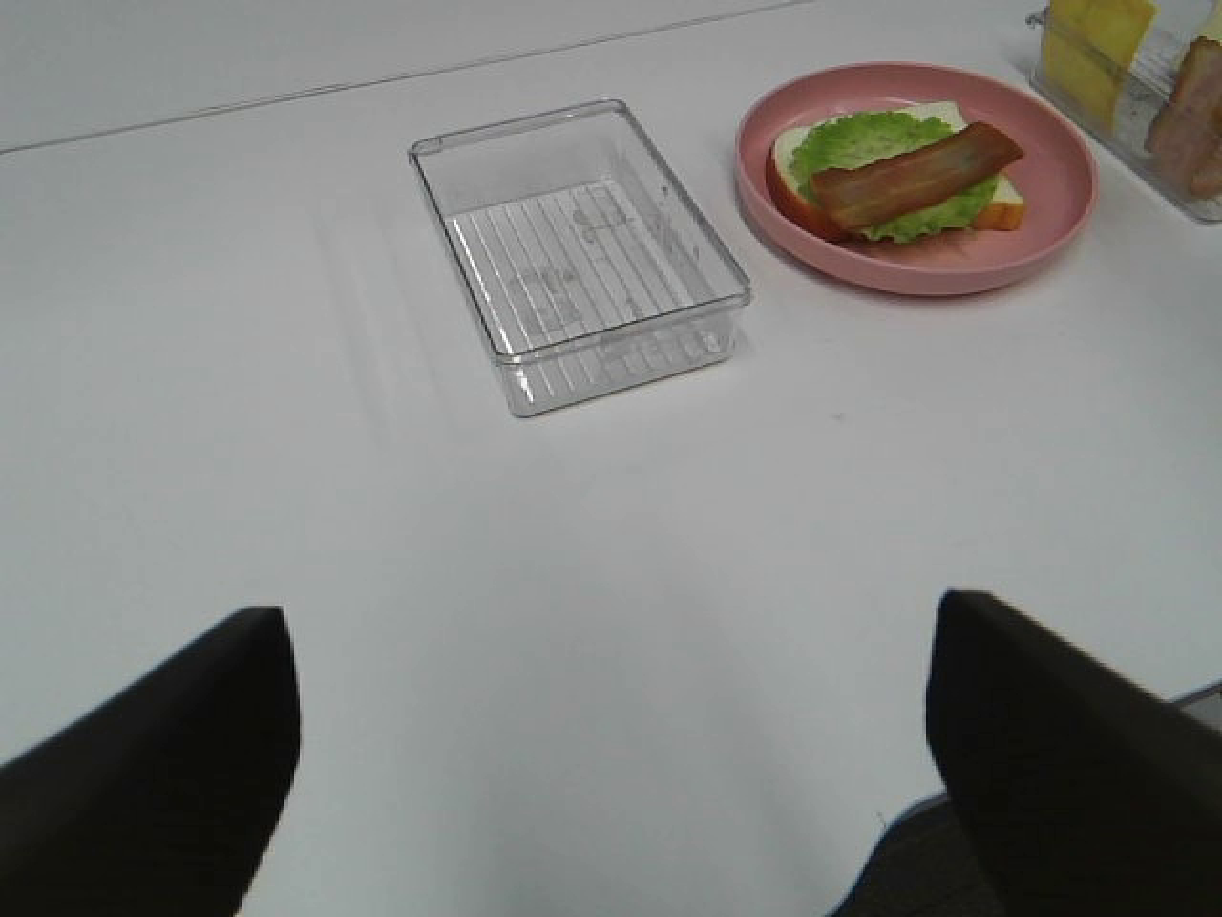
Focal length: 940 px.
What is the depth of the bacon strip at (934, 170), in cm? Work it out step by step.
Real span ≈ 12.4 cm
Edges: (821, 206), (1016, 145)
Span in the image = √((1016 - 821)² + (206 - 145)²) = 204 px
Depth = focal length · real span / span in the image = 940 · 12.4 / 204 = 57.1 cm
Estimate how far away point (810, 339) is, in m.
0.507
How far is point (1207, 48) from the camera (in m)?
0.529
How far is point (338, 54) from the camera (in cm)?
70.2
